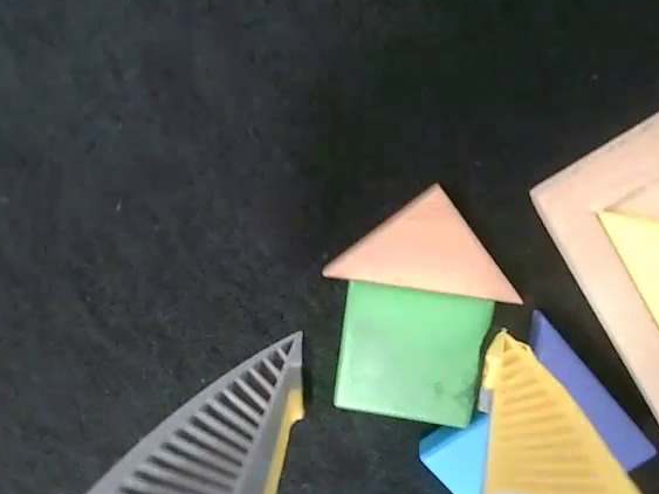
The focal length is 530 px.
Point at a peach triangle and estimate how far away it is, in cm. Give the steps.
Location: (423, 244)
Edge pixels: (422, 289), (436, 185)
Apparent span = √((436 − 422)² + (289 − 185)²) = 105 px
True span ≈ 2.5 cm
Distance = focal length × true span ÷ apparent span = 530 × 2.5 ÷ 105 = 12.6 cm
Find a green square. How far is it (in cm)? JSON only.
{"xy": [407, 357], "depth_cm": 13.2}
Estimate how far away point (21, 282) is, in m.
0.140
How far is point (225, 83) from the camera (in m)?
0.120
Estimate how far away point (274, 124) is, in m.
0.122
